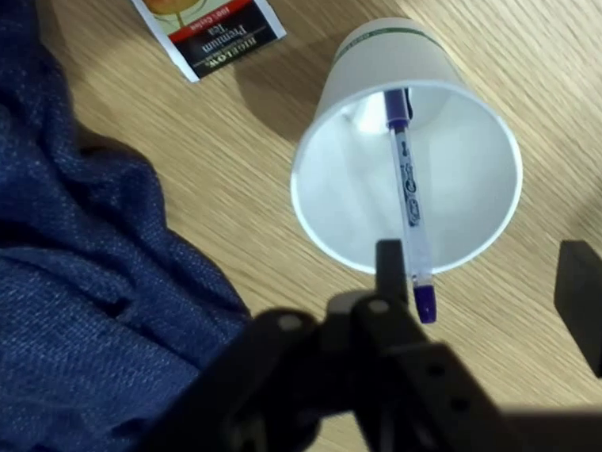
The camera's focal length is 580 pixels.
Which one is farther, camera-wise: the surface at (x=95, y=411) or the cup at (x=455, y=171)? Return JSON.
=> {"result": "surface at (x=95, y=411)"}
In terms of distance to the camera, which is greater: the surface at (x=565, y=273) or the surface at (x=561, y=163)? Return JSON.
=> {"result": "surface at (x=561, y=163)"}
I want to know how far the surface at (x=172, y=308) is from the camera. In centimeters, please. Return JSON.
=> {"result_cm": 35.2}
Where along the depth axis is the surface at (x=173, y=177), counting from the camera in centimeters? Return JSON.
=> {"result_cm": 34.8}
